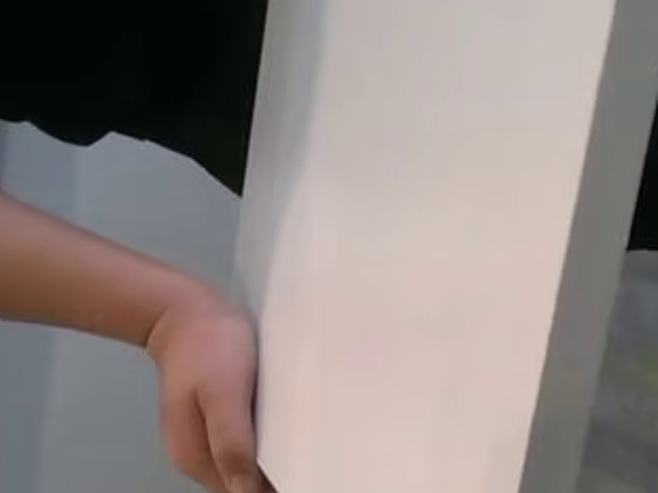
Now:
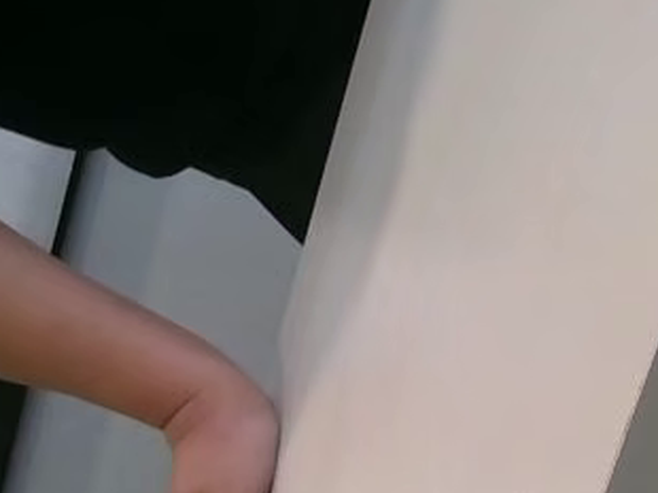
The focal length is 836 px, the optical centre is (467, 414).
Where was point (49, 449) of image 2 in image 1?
out of view
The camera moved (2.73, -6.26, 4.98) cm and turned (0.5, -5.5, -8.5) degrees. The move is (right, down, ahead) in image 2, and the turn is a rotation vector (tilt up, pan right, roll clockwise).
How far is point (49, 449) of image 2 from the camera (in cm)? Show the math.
Match in image 1: out of view, so can't triangulate
Depth ≈ 128.0 cm
